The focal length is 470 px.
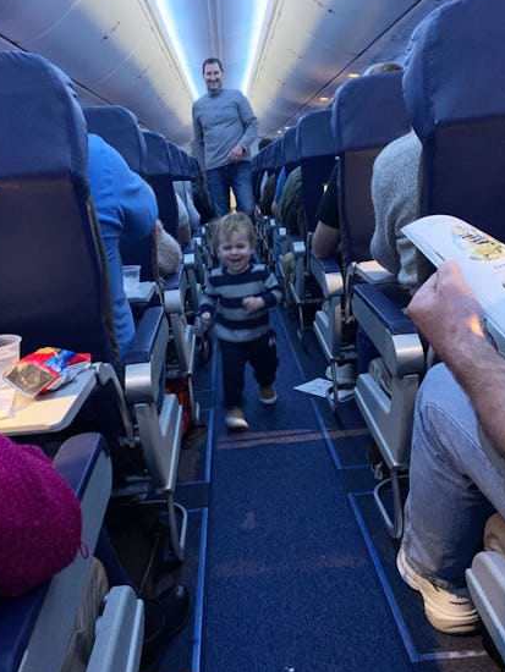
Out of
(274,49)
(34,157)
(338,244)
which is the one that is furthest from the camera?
(274,49)

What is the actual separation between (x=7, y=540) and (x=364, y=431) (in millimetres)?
2130

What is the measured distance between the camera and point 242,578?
1.69m

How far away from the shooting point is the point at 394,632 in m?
1.47

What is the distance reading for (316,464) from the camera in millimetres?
2274

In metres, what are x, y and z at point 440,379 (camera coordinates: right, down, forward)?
(0.46, 0.11, 1.18)

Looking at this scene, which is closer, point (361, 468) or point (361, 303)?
point (361, 303)

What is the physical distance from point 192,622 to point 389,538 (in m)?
0.78

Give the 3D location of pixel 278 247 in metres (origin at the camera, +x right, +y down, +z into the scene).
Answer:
(0.26, -0.93, 4.92)

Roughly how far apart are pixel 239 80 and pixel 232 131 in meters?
10.0

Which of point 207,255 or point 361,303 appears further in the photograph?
point 207,255

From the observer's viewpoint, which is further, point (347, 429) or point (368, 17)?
point (368, 17)

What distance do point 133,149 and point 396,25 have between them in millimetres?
4949

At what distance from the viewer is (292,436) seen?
99.4 inches

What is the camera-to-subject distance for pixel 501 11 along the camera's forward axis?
1.23m

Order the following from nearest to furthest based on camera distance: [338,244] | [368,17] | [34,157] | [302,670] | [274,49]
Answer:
1. [34,157]
2. [302,670]
3. [338,244]
4. [368,17]
5. [274,49]

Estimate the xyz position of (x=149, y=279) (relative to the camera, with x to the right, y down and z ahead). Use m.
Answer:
(-0.56, -0.31, 2.52)

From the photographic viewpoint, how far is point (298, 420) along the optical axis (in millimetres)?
2676

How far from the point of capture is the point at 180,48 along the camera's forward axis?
964 cm

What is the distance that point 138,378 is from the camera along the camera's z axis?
4.66 feet

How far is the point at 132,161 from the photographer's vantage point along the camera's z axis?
2.30 m

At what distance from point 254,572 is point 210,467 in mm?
686

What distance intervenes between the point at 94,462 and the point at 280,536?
1.18 meters
